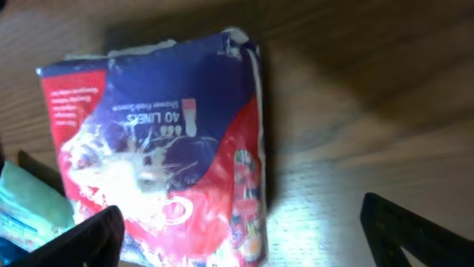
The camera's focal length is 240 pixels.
I want to know the distance between the gripper fingertips and the pale green packet. 20.5 centimetres.
